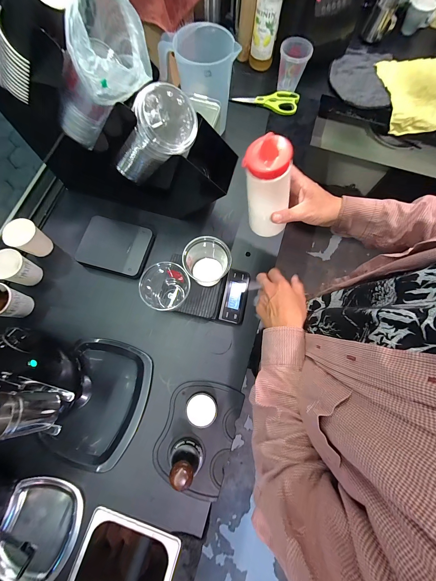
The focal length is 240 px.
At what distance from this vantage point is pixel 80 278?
0.597 metres

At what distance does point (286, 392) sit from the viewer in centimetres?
34.0

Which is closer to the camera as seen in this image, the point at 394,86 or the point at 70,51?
the point at 70,51

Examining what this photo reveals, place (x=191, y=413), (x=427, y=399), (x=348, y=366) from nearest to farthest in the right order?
(x=427, y=399) → (x=348, y=366) → (x=191, y=413)

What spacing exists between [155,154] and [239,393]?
1.638 feet

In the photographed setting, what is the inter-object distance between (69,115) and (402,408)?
1.956 ft

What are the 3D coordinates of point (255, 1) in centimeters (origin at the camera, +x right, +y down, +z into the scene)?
(10.1, -78.4, 63.9)

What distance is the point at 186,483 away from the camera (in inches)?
15.19

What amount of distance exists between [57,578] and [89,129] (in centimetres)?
83.0

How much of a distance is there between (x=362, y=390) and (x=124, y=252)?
531 millimetres

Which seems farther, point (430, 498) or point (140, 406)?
point (140, 406)

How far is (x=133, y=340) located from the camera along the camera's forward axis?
0.545 metres

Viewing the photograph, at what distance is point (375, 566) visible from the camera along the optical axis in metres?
0.149

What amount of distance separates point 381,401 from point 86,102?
0.548 meters

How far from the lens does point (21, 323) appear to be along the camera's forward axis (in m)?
0.530

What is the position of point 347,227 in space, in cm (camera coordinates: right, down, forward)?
(23.0, -11.1, 41.8)

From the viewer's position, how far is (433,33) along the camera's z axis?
85.3cm

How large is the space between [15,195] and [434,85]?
2667 mm

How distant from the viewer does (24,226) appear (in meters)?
0.532

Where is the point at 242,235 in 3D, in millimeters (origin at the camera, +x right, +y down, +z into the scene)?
(63, -143, 609)

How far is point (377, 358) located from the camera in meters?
0.204

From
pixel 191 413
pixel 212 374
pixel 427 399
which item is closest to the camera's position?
pixel 427 399

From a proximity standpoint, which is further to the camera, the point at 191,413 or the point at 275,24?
the point at 275,24
